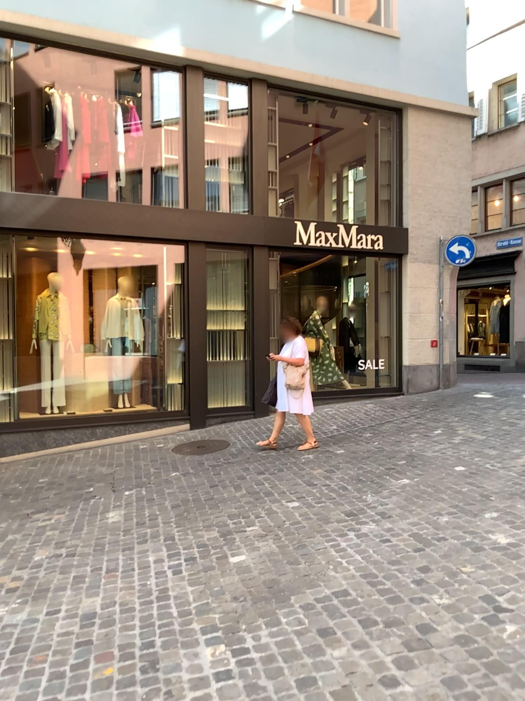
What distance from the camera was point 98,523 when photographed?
4.73m

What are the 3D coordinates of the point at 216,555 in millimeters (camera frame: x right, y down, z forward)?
(-310, 1350, 3799)

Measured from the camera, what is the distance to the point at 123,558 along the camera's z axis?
3914mm

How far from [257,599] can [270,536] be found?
93 cm

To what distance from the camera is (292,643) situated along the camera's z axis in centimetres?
262

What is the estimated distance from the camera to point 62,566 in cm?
386

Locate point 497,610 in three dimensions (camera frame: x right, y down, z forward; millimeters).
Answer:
(1087, 1215, 2705)

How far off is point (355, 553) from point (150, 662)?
146 cm

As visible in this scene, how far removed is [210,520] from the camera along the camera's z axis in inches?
179

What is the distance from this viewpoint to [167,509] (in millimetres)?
4953

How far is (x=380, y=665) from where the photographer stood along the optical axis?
2.39 m

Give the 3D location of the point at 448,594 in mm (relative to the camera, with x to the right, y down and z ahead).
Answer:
(923, 1226, 2910)

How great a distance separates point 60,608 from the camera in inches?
127

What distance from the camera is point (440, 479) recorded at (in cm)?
490
